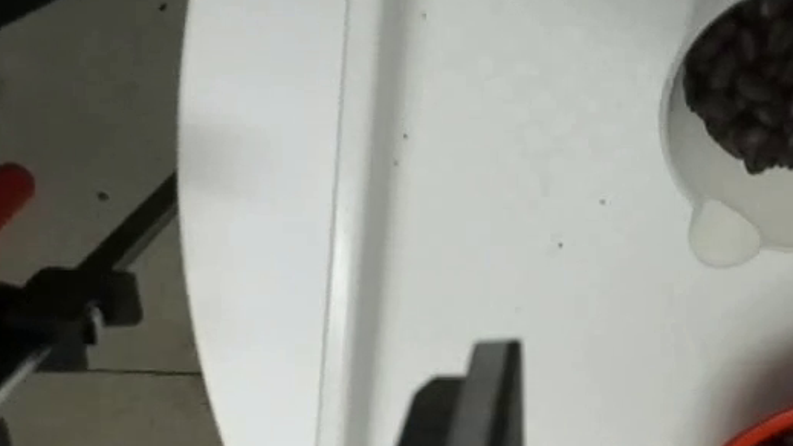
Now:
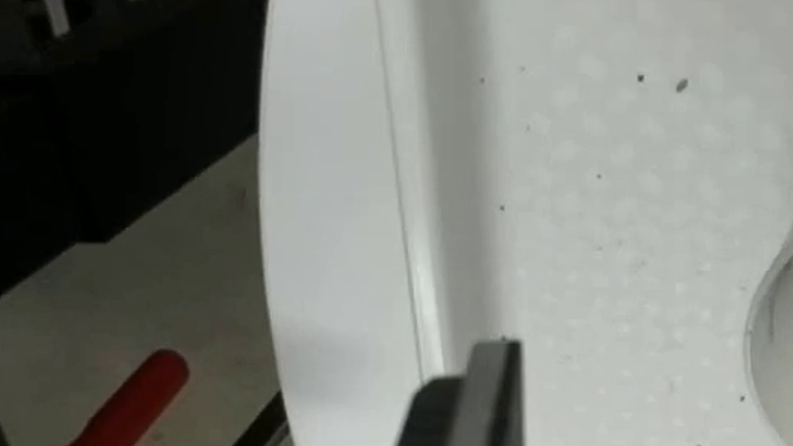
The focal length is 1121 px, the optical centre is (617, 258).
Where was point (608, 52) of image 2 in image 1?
out of view
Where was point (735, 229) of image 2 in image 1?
[620, 53]
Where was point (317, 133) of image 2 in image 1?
out of view
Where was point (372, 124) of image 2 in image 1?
out of view
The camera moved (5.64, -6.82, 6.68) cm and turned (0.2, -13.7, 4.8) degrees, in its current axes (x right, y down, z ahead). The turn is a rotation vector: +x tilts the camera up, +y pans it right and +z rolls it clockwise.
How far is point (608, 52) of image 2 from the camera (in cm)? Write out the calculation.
Match in image 1: out of view, so can't triangulate
Depth ≈ 31.2 cm
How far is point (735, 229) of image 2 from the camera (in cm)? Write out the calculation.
Match in image 1: (620, 53)
Lens distortion: small
Without the rotation = (620, 53) rotated by (-0.2, 13.7, -4.8) degrees = (875, 40)
Disparity in y = 40 - 229 = -189 px
Pixels from centre = 40 - 258 = -218 px
Depth = (focal length * move down - pixels from centre * move ahead) / disparity = (1121 * (-6.82) - (-218) * 6.68) / (-189) = (-7645.22 - (-1456.24)) / (-189) = -6188.98 / (-189) = 32.7 cm
